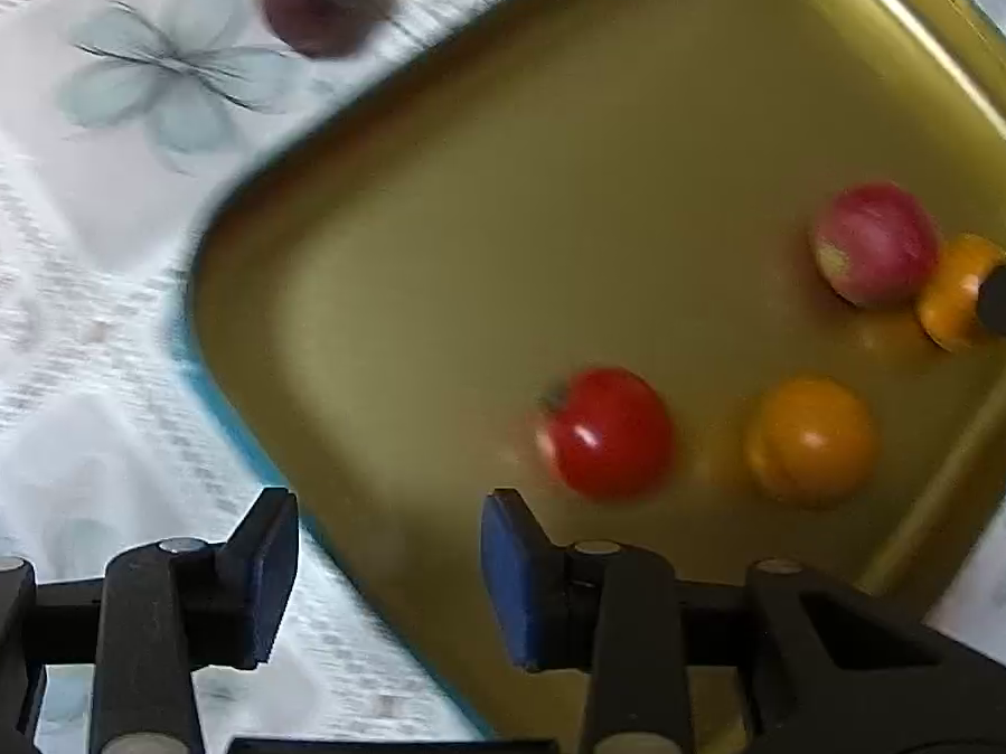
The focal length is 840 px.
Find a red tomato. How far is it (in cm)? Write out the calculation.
Position in the image: (607, 431)
Edges: (575, 492), (648, 384)
Size in pixels = √((648 − 575)² + (492 − 384)²) = 130 px
Actual size ≈ 3.3 cm
Distance from the camera = focal length × actual size / size in pixels = 840 × 3.3 / 130 = 21.3 cm
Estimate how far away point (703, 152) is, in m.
0.25
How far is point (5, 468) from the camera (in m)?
0.20
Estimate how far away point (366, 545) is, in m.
0.21
